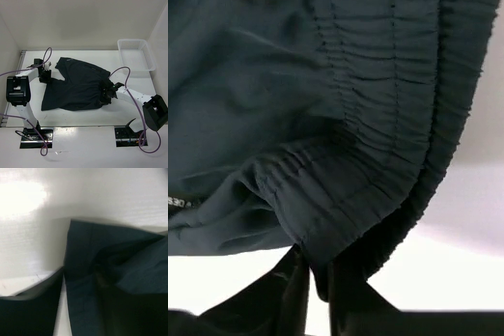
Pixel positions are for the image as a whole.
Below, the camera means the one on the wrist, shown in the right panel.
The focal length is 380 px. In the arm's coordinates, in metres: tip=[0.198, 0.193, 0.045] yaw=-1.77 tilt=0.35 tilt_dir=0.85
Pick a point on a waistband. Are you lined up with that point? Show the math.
Waistband: pixel (403, 113)
Going straight down, the gripper lands at: (343, 194)
Error right in the picture: about 0.023 m
Error up in the picture: about 0.048 m
Picture right, in the arm's axes = (cos(yaw), sin(yaw)) = (cos(-1.77), sin(-1.77)) = (-0.198, -0.980)
Picture up, in the arm's axes = (-sin(yaw), cos(yaw)) = (0.980, -0.198)
Move = error right * picture right + error up * picture up = 0.023 * (-0.198, -0.980) + 0.048 * (0.980, -0.198) = (0.042, -0.032) m
Goal = tip + move = (0.198, 0.193) + (0.042, -0.032) = (0.240, 0.161) m
Distance to move = sqrt(0.042^2 + (-0.032)^2) = 0.053 m
Lined up (within 0.02 m)? 0.053 >= 0.02, so no
